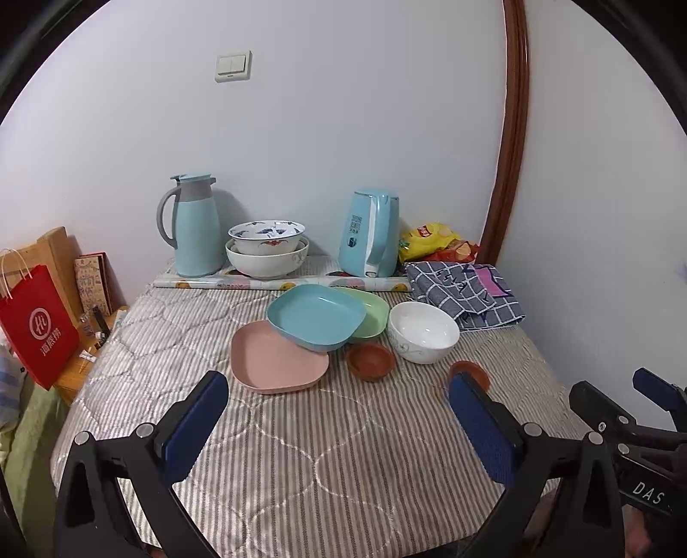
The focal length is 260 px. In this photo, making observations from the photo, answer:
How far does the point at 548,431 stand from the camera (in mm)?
292

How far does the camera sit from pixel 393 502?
0.23 metres

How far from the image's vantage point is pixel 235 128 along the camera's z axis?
520mm

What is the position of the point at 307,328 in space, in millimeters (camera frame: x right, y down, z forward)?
(-51, 47, 418)

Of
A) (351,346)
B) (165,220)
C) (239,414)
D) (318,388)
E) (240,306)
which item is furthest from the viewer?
(165,220)

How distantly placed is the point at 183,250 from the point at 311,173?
0.37 meters

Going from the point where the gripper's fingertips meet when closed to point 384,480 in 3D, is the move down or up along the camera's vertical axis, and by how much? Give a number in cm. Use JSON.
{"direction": "down", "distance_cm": 17.6}

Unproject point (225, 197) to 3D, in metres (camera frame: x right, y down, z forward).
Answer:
(-0.300, -0.267, 0.612)

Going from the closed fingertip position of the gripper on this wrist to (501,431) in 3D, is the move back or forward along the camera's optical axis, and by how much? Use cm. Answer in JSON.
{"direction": "back", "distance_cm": 6.4}

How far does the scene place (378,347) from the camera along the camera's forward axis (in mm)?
405

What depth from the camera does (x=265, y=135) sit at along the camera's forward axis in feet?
1.79

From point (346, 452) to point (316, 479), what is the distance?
52 mm

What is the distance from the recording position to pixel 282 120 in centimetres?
53.3

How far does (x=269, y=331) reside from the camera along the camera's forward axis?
1.398ft

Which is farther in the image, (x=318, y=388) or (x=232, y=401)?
(x=318, y=388)

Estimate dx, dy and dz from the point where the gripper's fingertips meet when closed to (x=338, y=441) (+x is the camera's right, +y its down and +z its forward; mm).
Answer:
(0, 141, 161)

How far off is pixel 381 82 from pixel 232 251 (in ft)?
1.85

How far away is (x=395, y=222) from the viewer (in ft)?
1.92

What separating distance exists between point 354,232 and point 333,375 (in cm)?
33.8

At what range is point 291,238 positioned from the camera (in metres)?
0.54

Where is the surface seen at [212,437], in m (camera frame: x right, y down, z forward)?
(-0.158, 0.172, 0.268)

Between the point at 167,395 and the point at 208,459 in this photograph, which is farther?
the point at 167,395

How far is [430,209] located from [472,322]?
1.221 feet

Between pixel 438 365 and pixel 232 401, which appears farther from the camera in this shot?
pixel 438 365

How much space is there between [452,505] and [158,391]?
16.68 inches

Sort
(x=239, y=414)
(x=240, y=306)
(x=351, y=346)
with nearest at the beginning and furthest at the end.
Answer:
(x=239, y=414) < (x=351, y=346) < (x=240, y=306)

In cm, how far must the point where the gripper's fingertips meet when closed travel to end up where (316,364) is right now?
25.8
